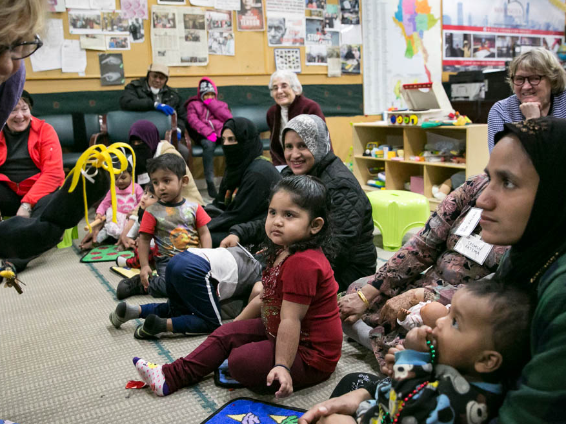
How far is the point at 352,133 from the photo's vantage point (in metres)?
6.27

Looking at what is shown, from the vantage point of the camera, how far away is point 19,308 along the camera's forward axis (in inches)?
103

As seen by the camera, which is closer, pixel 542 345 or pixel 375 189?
pixel 542 345

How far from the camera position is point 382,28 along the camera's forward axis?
652 cm

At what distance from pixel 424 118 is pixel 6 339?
3638mm

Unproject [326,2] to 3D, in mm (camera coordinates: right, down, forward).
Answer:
(531, -2528, 6151)

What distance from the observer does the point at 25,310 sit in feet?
8.44

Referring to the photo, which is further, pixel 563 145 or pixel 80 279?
pixel 80 279

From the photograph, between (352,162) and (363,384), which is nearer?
(363,384)

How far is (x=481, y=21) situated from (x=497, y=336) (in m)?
7.33

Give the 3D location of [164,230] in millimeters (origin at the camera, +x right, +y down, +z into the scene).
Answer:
(-616, 95, 2661)

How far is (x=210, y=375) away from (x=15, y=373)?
748 mm

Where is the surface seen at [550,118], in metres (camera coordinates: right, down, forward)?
(0.45, -0.16, 0.85)

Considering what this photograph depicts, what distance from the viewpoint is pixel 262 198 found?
2709 mm

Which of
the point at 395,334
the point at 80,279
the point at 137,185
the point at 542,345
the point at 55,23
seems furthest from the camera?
the point at 55,23

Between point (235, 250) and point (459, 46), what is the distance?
5.93 meters

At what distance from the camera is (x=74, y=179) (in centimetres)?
113

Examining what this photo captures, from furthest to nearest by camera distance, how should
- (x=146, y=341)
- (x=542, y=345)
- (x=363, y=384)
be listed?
(x=146, y=341)
(x=363, y=384)
(x=542, y=345)

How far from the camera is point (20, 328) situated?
7.71 ft

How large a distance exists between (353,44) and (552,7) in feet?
11.8

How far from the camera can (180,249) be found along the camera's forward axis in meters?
2.66

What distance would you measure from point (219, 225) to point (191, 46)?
10.9 feet

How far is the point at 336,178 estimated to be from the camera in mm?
2239
